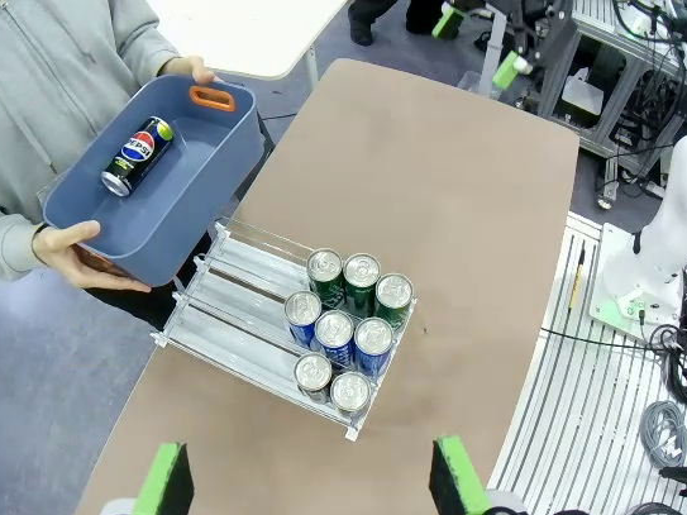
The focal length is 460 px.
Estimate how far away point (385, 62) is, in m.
2.206
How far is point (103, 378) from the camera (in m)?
1.703
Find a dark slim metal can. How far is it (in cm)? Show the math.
Location: (325, 266)
Edges: (308, 280), (341, 277)
Apparent span = √((341 - 308)² + (280 - 277)²) = 33 px
True span ≈ 4.6 cm
Depth = focal length · true span / apparent span = 460 · 4.6 / 33 = 64.1 cm
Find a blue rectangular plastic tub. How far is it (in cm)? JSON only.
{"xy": [192, 189], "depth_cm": 52.5}
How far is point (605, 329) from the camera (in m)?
0.825
